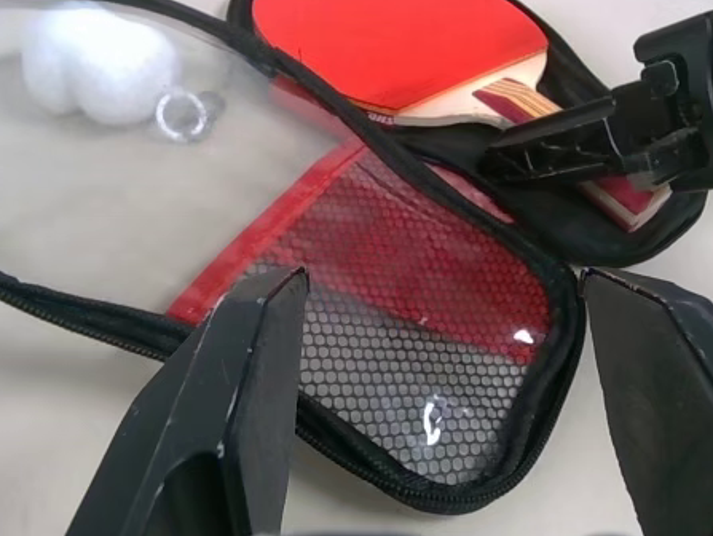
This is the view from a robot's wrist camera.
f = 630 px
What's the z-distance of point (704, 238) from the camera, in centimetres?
Roughly 25.4cm from the viewpoint.
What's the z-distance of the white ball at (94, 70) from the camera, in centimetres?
Roughly 26.9cm from the viewpoint.
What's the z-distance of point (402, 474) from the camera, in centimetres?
Roughly 18.1cm from the viewpoint.
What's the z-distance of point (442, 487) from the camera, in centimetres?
Roughly 18.1cm from the viewpoint.
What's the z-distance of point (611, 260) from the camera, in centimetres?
Roughly 24.6cm from the viewpoint.
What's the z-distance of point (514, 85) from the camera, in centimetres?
Roughly 30.5cm from the viewpoint.
